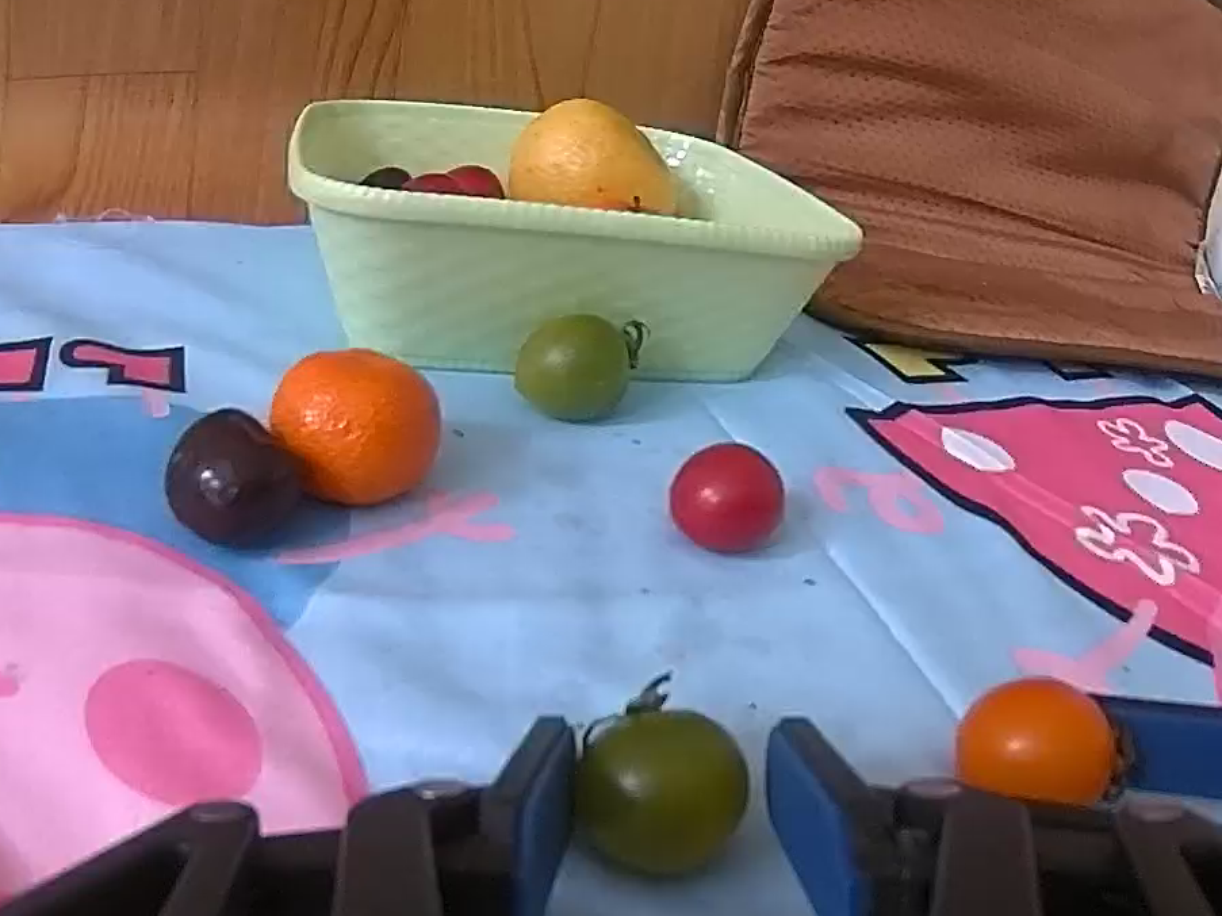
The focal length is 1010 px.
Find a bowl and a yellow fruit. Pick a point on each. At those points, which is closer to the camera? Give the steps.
Bowl: pixel (528, 298), depth ≈ 26.4 cm
Yellow fruit: pixel (589, 156), depth ≈ 34.3 cm
Depths: 26.4 < 34.3
Closer to the camera: bowl
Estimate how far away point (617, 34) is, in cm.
42.7
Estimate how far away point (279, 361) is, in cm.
26.2
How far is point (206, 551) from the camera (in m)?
0.189
